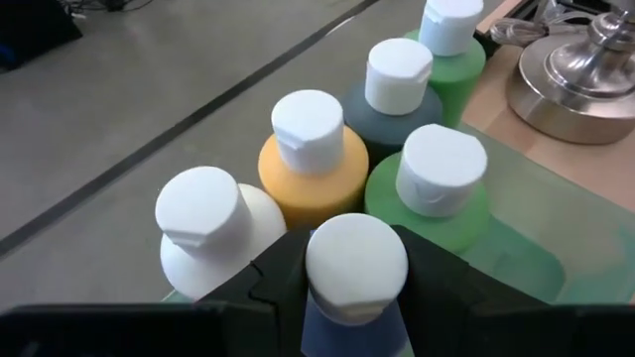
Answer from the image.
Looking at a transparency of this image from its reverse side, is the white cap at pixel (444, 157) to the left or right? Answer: Left
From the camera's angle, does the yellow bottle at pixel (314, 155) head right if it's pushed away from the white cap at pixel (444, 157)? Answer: No
